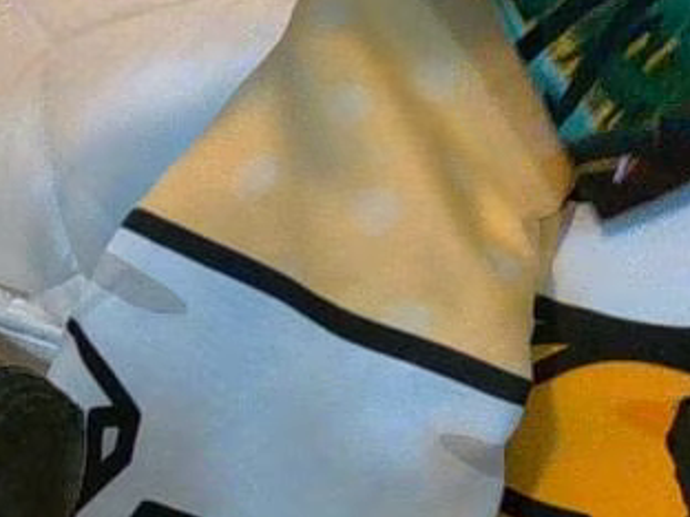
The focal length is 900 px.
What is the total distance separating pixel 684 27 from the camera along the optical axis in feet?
0.663

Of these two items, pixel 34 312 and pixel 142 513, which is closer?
pixel 142 513

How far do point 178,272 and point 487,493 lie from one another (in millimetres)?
93

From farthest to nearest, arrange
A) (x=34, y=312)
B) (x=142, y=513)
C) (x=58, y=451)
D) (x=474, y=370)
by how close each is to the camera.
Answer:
(x=34, y=312) > (x=142, y=513) > (x=474, y=370) > (x=58, y=451)

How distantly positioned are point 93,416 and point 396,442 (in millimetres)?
90

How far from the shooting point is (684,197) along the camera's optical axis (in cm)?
21.1

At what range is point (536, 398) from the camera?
0.678 ft

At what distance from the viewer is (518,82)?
217 millimetres

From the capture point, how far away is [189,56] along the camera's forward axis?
0.325m

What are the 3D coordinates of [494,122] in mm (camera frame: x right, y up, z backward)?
(35, 31, -214)

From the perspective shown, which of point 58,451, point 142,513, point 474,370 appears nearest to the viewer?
point 58,451

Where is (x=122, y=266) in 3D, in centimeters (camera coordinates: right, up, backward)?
(-5.9, -0.3, -23.4)

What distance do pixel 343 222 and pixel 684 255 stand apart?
7.7cm

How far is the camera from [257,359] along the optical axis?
21.4 centimetres

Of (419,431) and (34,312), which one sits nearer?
(419,431)

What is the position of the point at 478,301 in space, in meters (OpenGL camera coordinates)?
(0.029, -0.010, -0.199)

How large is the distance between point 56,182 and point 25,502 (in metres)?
0.277

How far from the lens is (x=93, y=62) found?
0.343 metres

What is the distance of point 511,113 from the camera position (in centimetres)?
21.5

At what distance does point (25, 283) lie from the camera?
358 mm

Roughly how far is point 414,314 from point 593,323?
4.2cm

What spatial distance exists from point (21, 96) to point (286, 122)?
0.178m
